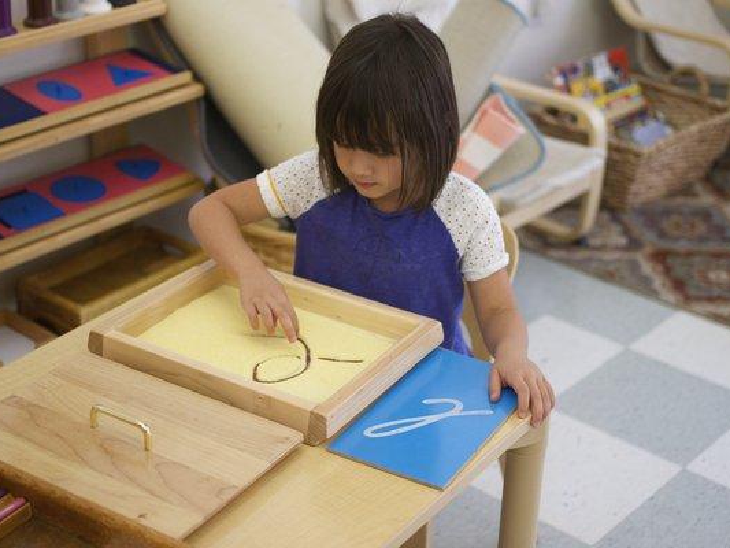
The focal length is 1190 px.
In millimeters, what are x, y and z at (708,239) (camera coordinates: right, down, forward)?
(1017, -103, 3517)

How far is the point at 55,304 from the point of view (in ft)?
8.29

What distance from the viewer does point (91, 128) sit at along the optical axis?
236 cm

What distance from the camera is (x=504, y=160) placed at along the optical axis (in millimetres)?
2901

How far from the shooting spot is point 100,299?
252 cm

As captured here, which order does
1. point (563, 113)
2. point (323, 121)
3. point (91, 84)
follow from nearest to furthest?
point (323, 121), point (91, 84), point (563, 113)

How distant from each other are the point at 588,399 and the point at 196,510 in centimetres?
166

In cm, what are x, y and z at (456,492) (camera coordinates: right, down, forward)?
(10, 24, 131)

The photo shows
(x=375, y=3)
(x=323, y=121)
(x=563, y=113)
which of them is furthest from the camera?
(x=563, y=113)

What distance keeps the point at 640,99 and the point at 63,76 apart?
2101 mm

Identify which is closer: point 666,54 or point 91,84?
point 91,84

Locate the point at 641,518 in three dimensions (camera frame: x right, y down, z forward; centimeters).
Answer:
(55, 48, 235)

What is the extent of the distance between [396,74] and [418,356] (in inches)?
14.3

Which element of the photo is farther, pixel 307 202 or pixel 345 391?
pixel 307 202

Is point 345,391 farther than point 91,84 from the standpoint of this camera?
No

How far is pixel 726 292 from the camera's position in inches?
127

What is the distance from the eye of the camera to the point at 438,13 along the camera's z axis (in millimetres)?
3058

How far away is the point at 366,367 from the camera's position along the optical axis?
144 cm

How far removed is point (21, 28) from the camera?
7.57 ft

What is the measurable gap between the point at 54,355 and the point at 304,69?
46.8 inches

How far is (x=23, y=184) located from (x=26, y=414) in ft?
4.18

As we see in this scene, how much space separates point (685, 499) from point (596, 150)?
1076mm

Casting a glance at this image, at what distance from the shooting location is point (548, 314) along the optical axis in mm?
3092
